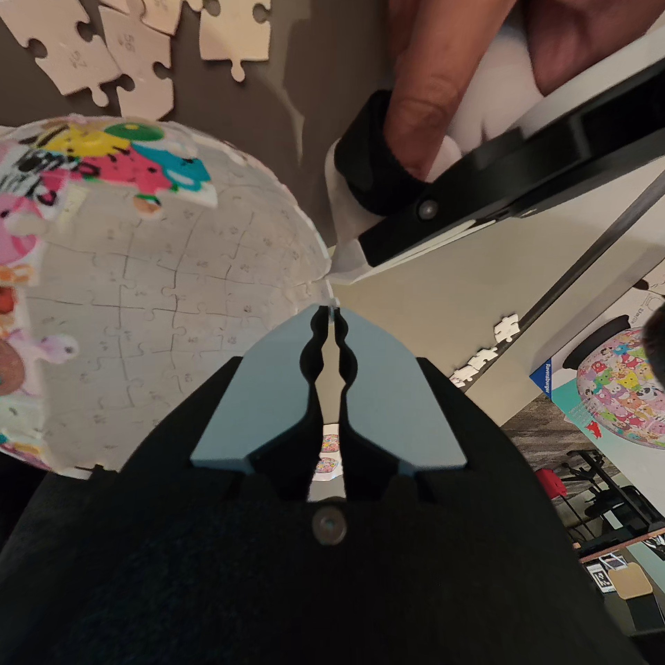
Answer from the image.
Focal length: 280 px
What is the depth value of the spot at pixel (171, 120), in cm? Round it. approximately 13 cm
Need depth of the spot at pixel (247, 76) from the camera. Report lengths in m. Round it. approximately 0.13 m
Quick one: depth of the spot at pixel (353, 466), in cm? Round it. approximately 8 cm
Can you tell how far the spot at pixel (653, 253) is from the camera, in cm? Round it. approximately 27 cm
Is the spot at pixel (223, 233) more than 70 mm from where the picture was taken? yes
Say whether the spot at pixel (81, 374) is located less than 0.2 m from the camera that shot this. yes
